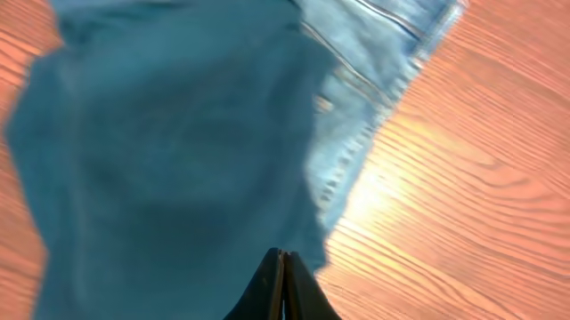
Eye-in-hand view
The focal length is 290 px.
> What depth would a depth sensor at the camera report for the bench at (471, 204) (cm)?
28 cm or so.
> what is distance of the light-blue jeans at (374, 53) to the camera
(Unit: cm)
23 cm or so.
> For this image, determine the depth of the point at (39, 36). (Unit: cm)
Roughly 25 cm.
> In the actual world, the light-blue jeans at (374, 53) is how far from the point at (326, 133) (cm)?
About 8 cm.
